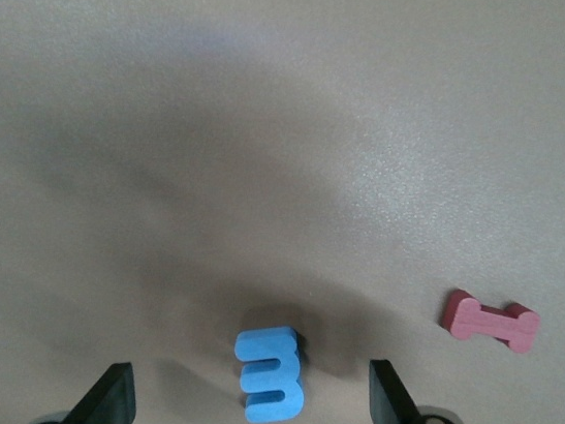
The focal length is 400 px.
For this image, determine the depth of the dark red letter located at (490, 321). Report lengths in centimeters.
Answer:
14.7cm
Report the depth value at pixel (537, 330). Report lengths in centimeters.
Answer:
15.5cm
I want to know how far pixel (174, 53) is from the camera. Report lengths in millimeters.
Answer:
139mm
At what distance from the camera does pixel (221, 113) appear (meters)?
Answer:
0.142m
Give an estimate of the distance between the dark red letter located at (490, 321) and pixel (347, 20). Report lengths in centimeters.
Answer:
11.9cm
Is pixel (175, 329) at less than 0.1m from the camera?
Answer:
no
